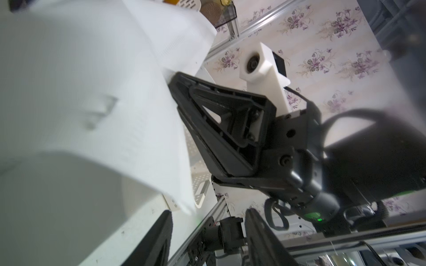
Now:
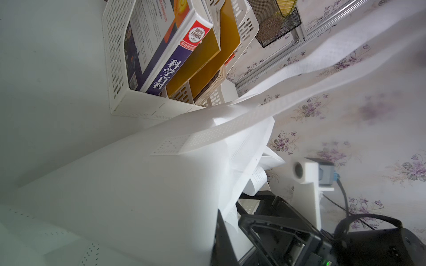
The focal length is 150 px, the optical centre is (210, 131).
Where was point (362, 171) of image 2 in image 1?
hidden
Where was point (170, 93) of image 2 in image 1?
hidden
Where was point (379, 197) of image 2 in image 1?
hidden
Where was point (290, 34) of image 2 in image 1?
[227, 28]
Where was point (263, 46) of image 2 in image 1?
hidden
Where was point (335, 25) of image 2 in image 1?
[261, 29]
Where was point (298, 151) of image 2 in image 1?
hidden
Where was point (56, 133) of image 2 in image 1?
out of view
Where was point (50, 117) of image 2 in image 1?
out of view
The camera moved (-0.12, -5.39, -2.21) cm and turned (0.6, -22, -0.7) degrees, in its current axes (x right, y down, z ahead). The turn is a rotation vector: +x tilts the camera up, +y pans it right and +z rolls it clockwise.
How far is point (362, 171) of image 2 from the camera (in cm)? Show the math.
In image 1: hidden, so can't triangulate
Estimated depth: about 62.1 cm
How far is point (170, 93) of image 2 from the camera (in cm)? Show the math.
In image 1: hidden, so can't triangulate
Estimated depth: about 31.9 cm
